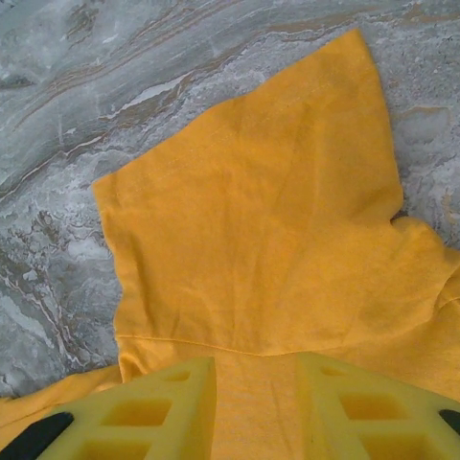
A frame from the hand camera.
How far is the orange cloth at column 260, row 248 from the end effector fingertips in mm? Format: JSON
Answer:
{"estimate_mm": 114}
